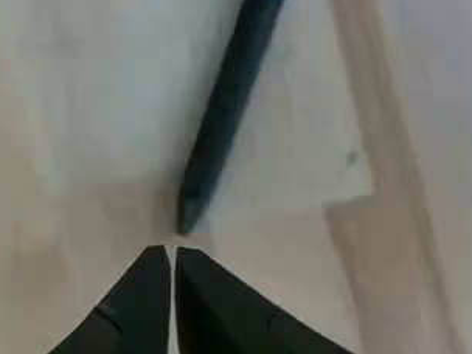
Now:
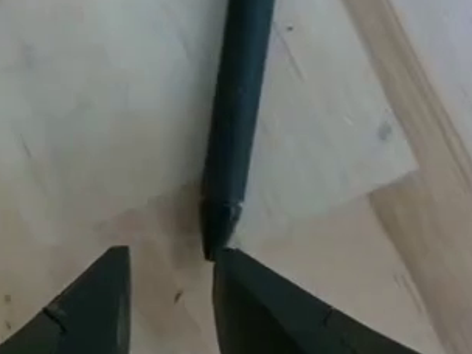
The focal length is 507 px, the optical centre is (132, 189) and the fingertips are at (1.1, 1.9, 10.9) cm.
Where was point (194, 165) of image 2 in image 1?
[184, 149]
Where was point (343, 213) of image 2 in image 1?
[300, 216]
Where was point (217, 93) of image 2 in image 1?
[213, 95]
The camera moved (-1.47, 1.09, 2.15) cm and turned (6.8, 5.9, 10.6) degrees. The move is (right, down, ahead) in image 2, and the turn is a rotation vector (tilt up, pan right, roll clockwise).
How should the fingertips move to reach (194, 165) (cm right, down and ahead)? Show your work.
Same point in image 1: (184, 149)
Lens distortion: small
With the camera's turn undone = (184, 149) rotated by (-6.8, -5.9, -10.6) degrees = (129, 205)
Parallax in x = 129 - 194 = -65 px
Pixels from centre = 129 - 132 = -3 px
Depth = (focal length × move right - pixels from centre × move ahead) / parallax = (507 × (-1.47) - (-3) × 2.15) / (-65) = (-745.29 - (-6.45)) / (-65) = -738.84 / (-65) = 11.4 cm
Right of the camera = (x - centre x) × depth / focal length = (194 - 132) × 11.4 / 507 = 1.4 cm
Down from the camera = (y - centre y) × depth / focal length = (165 - 189) × 11.4 / 507 = -0.5 cm
Offset = (right, down, depth) - fingertips = (1.4, -0.5, 11.4) - (1.1, 1.9, 10.9) = (0.3, -2.4, 0.5) cm
Would the fingertips close on that exact spot? no
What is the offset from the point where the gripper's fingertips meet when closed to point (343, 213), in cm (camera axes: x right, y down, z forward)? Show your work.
Same point in image 1: (300, 216)
Lens distortion: small
With the camera's turn undone = (300, 216) rotated by (-6.8, -5.9, -10.6) degrees = (253, 249)
Parallax in x = 253 - 343 = -90 px
Pixels from centre = 253 - 132 = 121 px
Depth = (focal length × move right - pixels from centre × move ahead) / parallax = (507 × (-1.47) - 121 × 2.15) / (-90) = (-745.29 - 260.15) / (-90) = -1005.44 / (-90) = 11.2 cm
Right of the camera = (x - centre x) × depth / focal length = (343 - 132) × 11.2 / 507 = 4.7 cm
Down from the camera = (y - centre y) × depth / focal length = (213 - 189) × 11.2 / 507 = 0.5 cm
Offset = (right, down, depth) - fingertips = (4.7, 0.5, 11.2) - (1.1, 1.9, 10.9) = (3.6, -1.4, 0.3) cm
Would the fingertips close on that exact spot? maybe
